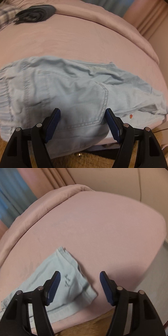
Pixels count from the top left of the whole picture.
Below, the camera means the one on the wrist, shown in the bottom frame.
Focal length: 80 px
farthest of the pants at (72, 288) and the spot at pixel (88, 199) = spot at pixel (88, 199)
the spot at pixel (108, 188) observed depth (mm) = 702
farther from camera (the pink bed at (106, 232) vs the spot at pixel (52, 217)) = spot at pixel (52, 217)
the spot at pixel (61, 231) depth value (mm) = 301
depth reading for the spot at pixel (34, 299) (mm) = 52
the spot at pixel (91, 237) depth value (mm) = 228
